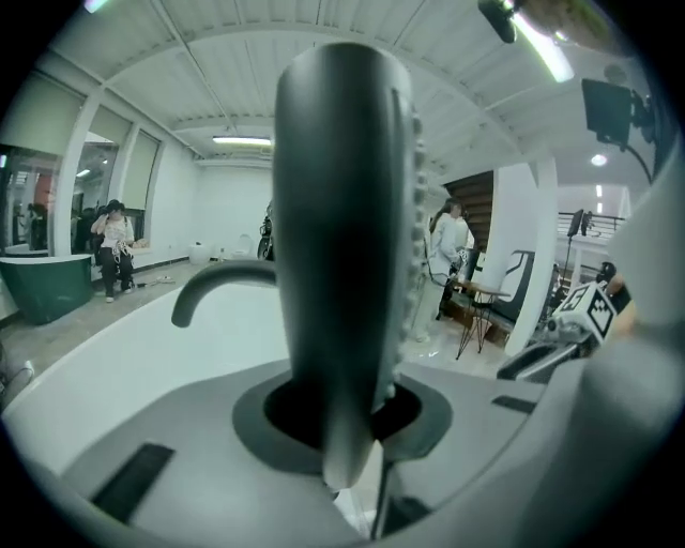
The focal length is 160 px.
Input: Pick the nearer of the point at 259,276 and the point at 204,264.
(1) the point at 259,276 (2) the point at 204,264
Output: (1) the point at 259,276
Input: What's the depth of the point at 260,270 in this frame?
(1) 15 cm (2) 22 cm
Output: (1) 15 cm
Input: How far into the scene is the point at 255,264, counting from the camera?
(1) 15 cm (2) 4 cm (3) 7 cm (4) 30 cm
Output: (1) 15 cm
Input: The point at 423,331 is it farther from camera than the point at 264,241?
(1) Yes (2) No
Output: (2) No
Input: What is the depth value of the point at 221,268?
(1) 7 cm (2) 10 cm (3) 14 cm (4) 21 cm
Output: (3) 14 cm
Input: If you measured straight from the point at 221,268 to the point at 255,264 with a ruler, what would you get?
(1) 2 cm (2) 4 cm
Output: (2) 4 cm
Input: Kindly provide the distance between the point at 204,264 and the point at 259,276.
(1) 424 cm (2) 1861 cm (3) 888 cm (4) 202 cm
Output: (1) 424 cm
